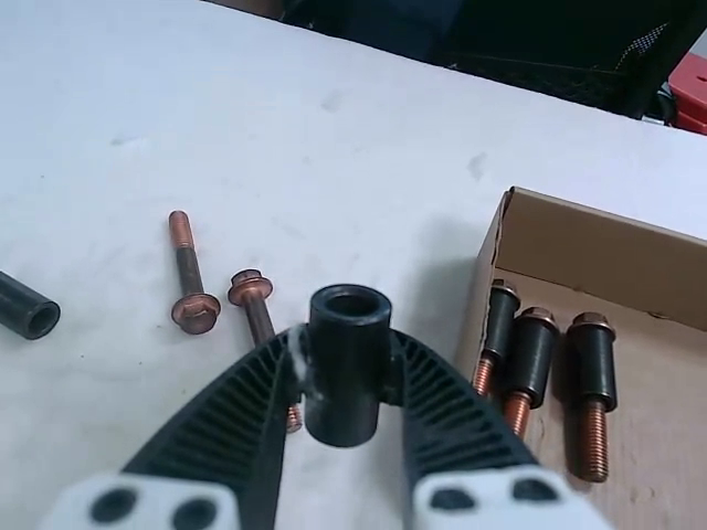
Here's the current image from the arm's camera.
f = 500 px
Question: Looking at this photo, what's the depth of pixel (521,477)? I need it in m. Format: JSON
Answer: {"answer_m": 0.080}

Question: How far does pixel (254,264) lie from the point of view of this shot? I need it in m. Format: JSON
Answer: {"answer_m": 0.238}

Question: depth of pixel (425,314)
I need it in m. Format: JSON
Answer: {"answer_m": 0.233}

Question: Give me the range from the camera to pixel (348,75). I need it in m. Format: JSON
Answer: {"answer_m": 0.371}

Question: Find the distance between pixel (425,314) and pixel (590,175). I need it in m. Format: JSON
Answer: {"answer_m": 0.172}

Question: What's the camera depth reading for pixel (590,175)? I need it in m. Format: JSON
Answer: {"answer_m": 0.327}

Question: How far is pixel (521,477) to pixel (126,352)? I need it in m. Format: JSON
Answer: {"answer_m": 0.170}

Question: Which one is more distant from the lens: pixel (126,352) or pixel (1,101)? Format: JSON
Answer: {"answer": "pixel (1,101)"}

